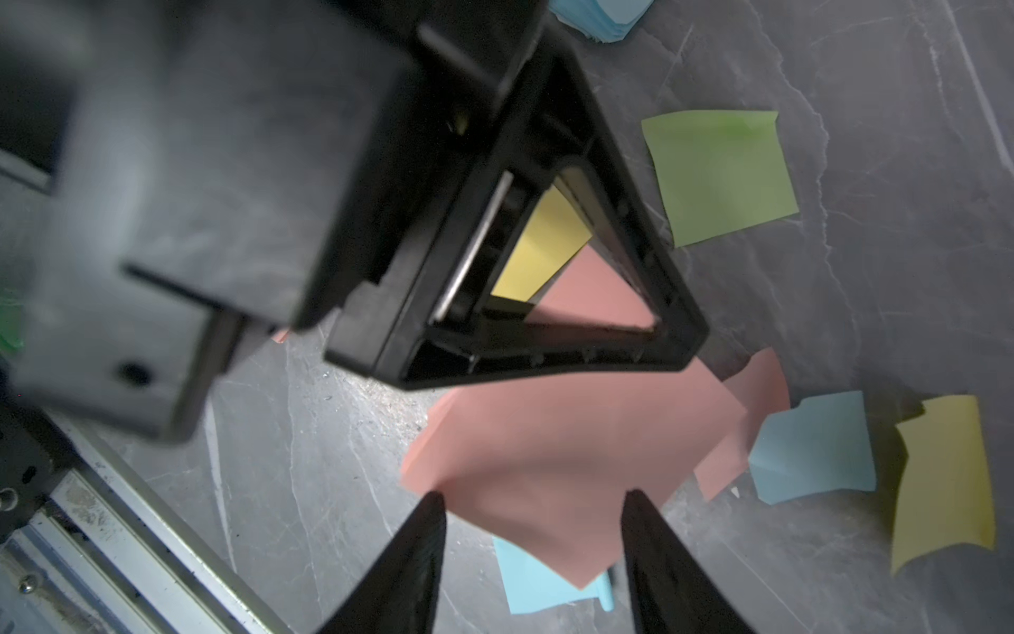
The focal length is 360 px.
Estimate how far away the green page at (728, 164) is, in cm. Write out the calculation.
Actual size ~ 7.3 cm
Opposite edges: (659, 184), (781, 149)
Apparent size = sqrt((781 - 659)**2 + (184 - 149)**2) = 127 px
Depth = focal length * actual size / apparent size = 360 * 7.3 / 127 = 20.7 cm
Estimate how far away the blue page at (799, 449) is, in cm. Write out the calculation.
Actual size ~ 6.9 cm
Opposite edges: (749, 457), (868, 440)
Apparent size = sqrt((868 - 749)**2 + (457 - 440)**2) = 120 px
Depth = focal length * actual size / apparent size = 360 * 6.9 / 120 = 20.7 cm
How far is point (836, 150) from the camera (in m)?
0.207
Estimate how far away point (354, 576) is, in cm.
21.3
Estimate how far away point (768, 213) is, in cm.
20.7
